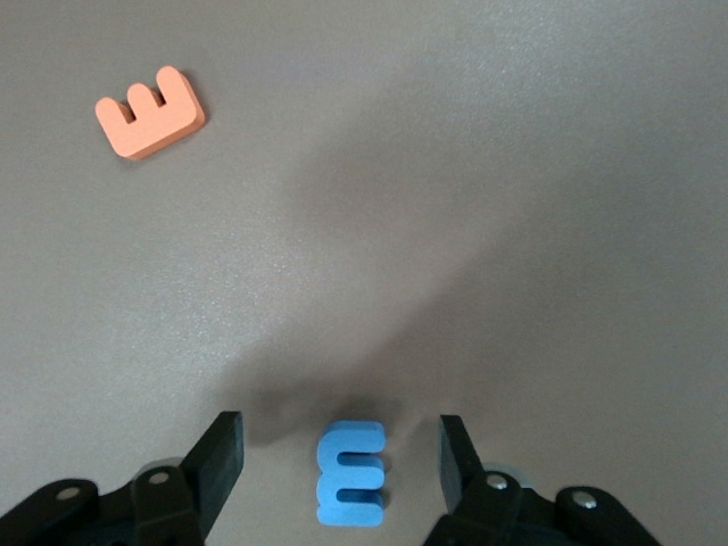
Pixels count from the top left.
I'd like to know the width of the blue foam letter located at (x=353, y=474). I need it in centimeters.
Somewhere near 2.2 cm.

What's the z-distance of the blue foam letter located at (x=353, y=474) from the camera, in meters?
The depth is 0.156 m.

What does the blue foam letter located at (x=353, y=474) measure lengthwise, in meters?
Roughly 0.038 m.

